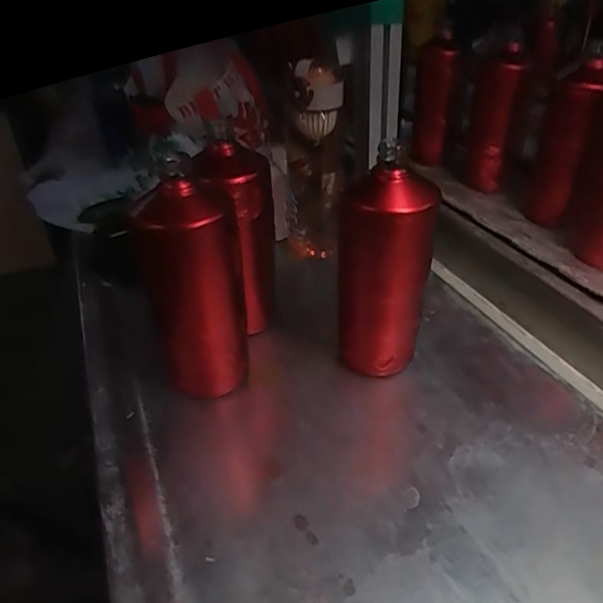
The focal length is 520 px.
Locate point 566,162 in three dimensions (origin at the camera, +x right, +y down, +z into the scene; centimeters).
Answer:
(35.8, -18.8, 70.1)

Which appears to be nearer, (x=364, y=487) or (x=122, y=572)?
(x=122, y=572)

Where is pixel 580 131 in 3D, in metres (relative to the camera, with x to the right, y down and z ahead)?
(0.365, -0.222, 0.678)

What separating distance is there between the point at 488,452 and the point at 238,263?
0.268 m

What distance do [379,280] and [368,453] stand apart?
152mm

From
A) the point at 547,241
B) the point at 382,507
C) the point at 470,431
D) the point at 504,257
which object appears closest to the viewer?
the point at 382,507

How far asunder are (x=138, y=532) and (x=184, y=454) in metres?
0.085

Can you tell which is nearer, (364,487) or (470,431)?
(364,487)

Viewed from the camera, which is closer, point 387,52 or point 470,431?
point 470,431

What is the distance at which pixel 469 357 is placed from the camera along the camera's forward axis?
537 millimetres

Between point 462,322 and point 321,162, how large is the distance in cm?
33.1

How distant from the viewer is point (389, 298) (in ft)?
1.551

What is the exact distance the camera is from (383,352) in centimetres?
50.3

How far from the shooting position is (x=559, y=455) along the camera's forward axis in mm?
433

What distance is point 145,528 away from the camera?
0.376 m

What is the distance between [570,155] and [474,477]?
1.599 feet

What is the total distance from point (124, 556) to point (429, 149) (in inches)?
36.42

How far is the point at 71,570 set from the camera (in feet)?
3.900

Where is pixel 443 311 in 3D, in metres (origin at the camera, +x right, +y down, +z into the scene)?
(0.169, 0.012, 0.614)

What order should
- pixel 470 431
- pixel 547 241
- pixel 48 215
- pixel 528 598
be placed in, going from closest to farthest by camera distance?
1. pixel 528 598
2. pixel 470 431
3. pixel 547 241
4. pixel 48 215

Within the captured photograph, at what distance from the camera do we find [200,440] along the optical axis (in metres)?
0.463

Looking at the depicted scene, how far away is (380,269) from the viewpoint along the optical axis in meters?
0.466

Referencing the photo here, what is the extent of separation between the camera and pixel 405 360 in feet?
1.716
